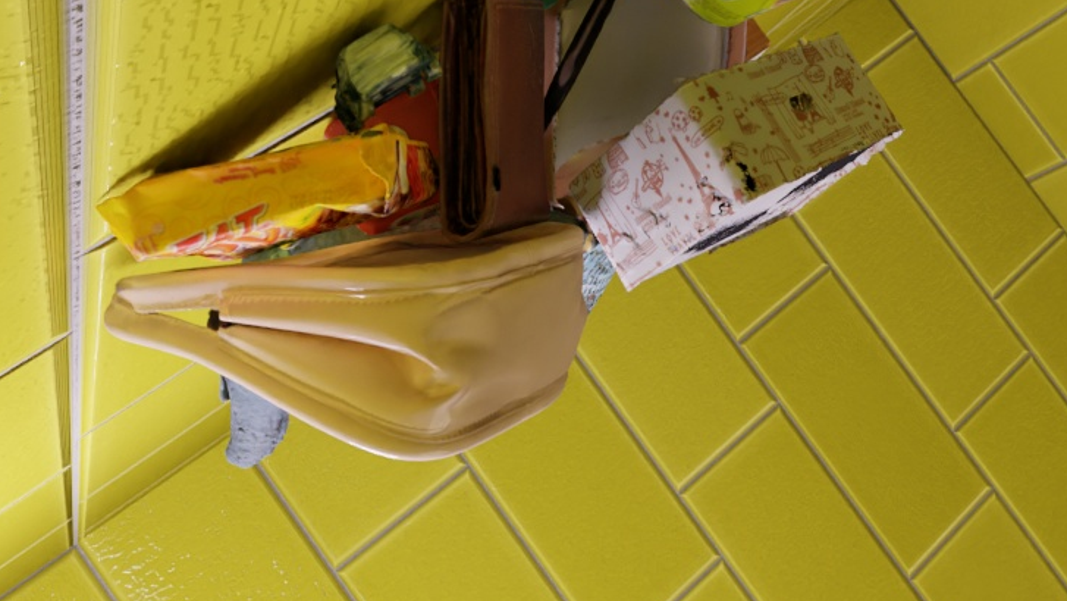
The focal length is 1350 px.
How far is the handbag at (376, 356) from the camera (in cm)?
68.9
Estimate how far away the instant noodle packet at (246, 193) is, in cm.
60.7
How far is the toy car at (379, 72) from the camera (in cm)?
61.0
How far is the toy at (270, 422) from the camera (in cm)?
85.9
